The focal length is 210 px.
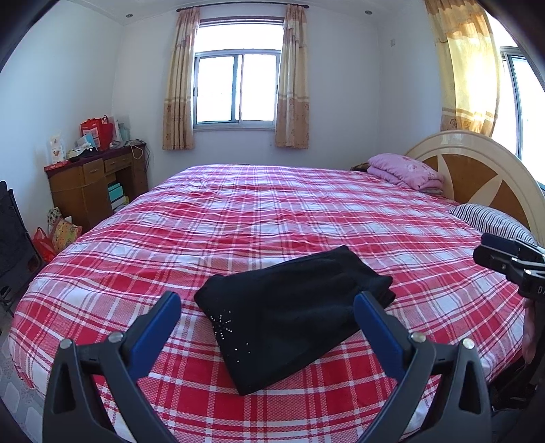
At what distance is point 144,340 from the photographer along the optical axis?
6.6 cm

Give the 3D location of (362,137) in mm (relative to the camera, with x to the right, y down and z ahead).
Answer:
(1152, -1135, 2107)

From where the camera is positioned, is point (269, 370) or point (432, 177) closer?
point (269, 370)

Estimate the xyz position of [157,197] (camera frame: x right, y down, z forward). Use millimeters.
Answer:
(-377, -123, 649)

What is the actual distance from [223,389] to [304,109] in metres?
2.297

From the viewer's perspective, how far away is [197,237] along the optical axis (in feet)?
1.524

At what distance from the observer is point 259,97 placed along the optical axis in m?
1.978

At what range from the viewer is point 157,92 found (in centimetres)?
175.9

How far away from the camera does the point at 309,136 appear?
2.099 m

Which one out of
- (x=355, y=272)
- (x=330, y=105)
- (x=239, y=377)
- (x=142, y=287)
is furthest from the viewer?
(x=330, y=105)

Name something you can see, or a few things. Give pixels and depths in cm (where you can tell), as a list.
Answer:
- wooden desk (89, 184)
- red plaid bed (273, 211): 62.3 cm
- striped pillow (491, 218)
- headboard (477, 167)
- pink folded blanket (405, 170): 112.5 cm

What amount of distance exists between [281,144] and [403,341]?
86.95 inches

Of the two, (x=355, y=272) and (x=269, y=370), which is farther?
(x=355, y=272)

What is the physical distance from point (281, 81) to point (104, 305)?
232.2cm

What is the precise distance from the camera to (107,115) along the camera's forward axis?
1684 millimetres

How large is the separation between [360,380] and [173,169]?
98.22 inches

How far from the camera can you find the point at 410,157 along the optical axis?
4.836ft

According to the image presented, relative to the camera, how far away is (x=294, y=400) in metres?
0.168
